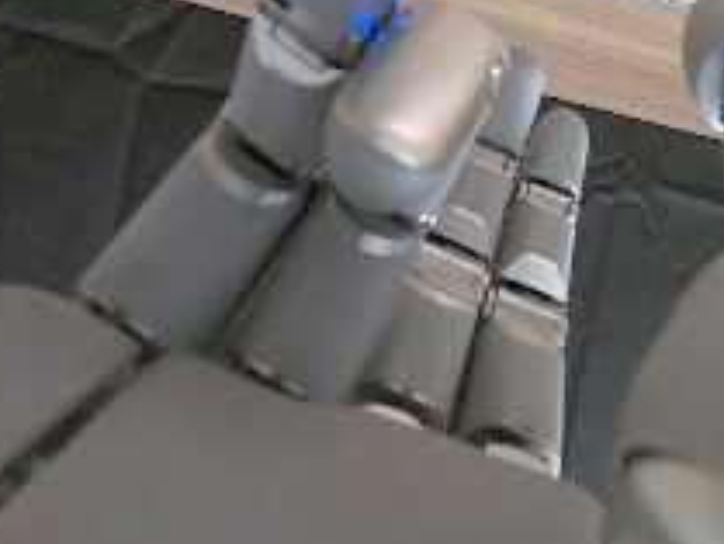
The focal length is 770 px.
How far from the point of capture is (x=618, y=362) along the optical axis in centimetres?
64.3

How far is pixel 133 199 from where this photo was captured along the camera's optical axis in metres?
0.610

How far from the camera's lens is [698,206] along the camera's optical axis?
2.093 ft

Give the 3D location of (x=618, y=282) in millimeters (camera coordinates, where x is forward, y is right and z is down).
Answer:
(639, 222, 8)

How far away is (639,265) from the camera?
2.096 ft

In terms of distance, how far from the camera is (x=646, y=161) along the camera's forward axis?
63.5 centimetres

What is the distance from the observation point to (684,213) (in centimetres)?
63.8

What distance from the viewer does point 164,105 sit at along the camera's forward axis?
61.0cm

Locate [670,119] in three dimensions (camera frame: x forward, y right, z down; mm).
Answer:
(604, 256, -116)

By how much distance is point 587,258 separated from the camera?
63.8cm

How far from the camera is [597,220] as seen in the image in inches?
25.06
